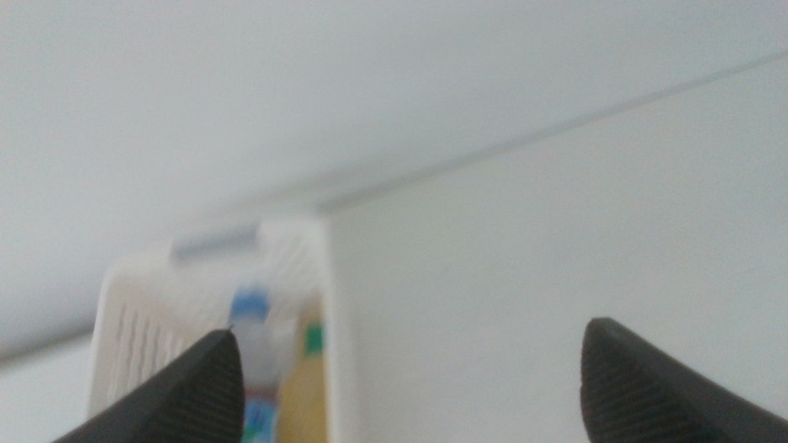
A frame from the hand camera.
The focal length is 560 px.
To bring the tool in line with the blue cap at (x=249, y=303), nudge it left.
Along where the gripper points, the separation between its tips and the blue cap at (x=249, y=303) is 0.375 metres.
